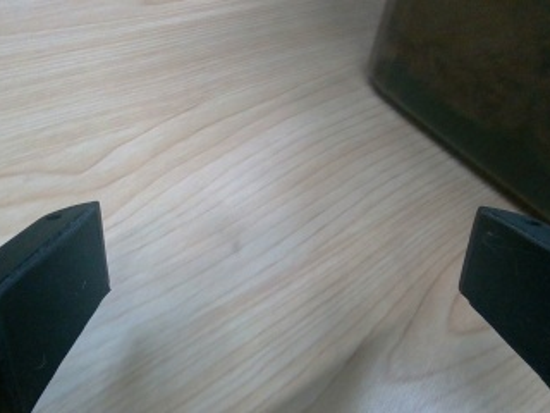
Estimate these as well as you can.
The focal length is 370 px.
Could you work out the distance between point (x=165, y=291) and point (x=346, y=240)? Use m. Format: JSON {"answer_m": 0.067}
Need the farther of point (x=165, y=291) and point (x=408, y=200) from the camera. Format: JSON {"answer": "point (x=408, y=200)"}
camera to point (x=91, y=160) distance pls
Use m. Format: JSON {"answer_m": 0.144}
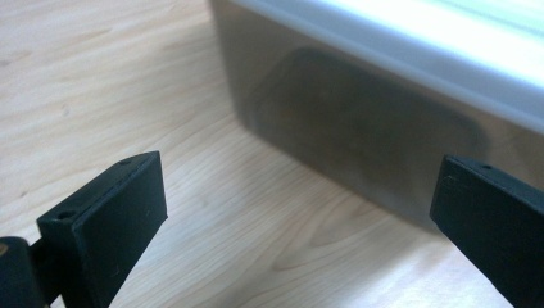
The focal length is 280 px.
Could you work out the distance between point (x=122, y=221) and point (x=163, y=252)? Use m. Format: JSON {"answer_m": 0.121}
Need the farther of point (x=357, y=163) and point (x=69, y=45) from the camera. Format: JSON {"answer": "point (x=69, y=45)"}
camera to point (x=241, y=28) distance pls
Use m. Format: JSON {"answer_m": 0.292}
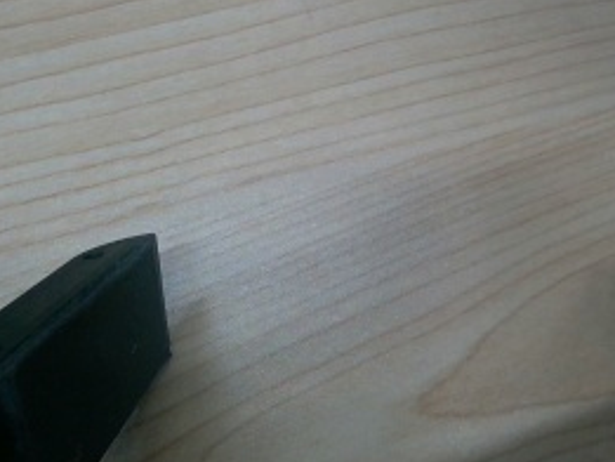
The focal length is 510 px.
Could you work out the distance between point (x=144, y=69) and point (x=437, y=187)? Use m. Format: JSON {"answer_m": 0.080}
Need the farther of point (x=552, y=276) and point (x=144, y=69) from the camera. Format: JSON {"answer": "point (x=144, y=69)"}
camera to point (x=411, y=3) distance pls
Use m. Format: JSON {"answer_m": 0.137}
